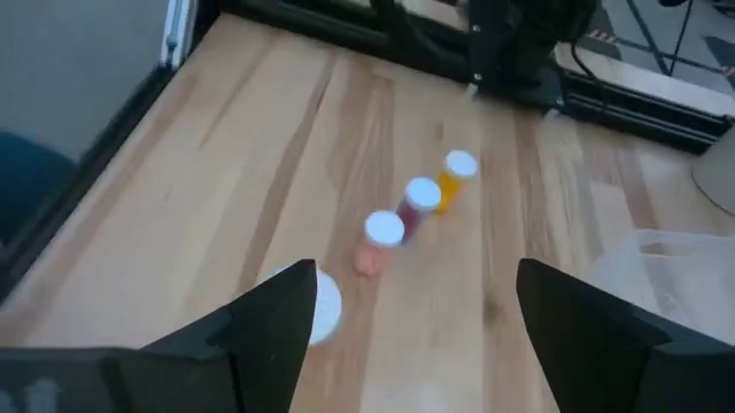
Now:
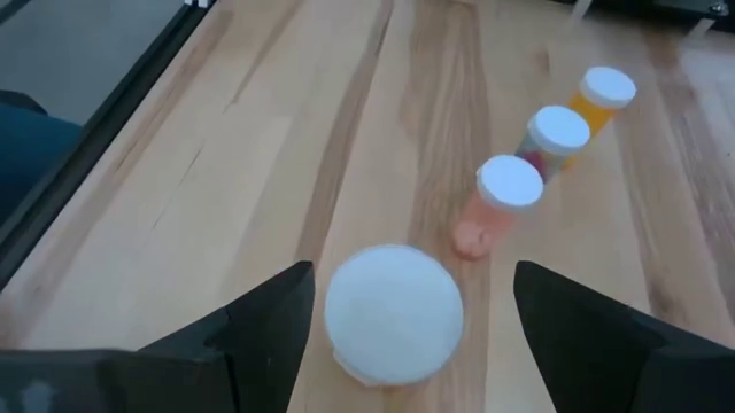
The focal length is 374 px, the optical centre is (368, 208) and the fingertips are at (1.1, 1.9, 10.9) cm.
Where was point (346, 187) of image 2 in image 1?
[282, 221]
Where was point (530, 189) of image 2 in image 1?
[396, 236]
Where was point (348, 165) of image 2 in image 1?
[285, 204]
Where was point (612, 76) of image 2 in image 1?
[464, 158]
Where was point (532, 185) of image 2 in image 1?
[398, 232]
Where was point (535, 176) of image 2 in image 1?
[401, 226]
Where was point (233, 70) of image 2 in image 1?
[200, 123]
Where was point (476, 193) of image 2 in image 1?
[364, 235]
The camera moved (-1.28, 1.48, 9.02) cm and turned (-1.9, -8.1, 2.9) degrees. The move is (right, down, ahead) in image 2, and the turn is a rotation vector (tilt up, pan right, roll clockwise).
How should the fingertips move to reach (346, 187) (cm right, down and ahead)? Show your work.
Same point in image 1: (282, 221)
Lens distortion: small
Corrected for the turn = (282, 221) rotated by (1.9, 8.1, -2.9) degrees = (337, 211)
Shift in y = 211 - 187 = 24 px
Pixels from centre = 211 - 208 = 3 px
Depth = (focal length · move down - pixels from centre · move ahead) / shift = (374 · 1.48 - 3 · 9.02) / 24 = (553.52 - 27.06) / 24 = 526.46 / 24 = 21.9 cm
Right of the camera = (x - centre x) · depth / focal length = (346 - 368) · 21.9 / 374 = -1.3 cm
Down from the camera = (y - centre y) · depth / focal length = (187 - 208) · 21.9 / 374 = -1.2 cm
From the fingertips = (right, down, depth) - fingertips = (-1.3, -1.2, 21.9) - (1.1, 1.9, 10.9) = (-2.4, -3.1, 11.0) cm
Would the fingertips close on that exact spot? no
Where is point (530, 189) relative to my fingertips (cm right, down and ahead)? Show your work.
Same point in image 1: (396, 236)
Lens distortion: small
Corrected for the turn = (396, 236) rotated by (1.9, 8.1, -2.9) degrees = (451, 221)
Shift in x = 451 - 530 = -79 px
Pixels from centre = 451 - 368 = 83 px
Depth = (focal length · move right - pixels from centre · move ahead) / shift = (374 · (-1.28) - 83 · 9.02) / (-79) = (-478.72 - 748.66) / (-79) = -1227.38 / (-79) = 15.5 cm
Right of the camera = (x - centre x) · depth / focal length = (530 - 368) · 15.5 / 374 = 6.7 cm
Down from the camera = (y - centre y) · depth / focal length = (189 - 208) · 15.5 / 374 = -0.8 cm
From the fingertips = (right, down, depth) - fingertips = (6.7, -0.8, 15.5) - (1.1, 1.9, 10.9) = (5.6, -2.7, 4.6) cm
Would the fingertips close on that exact spot? no
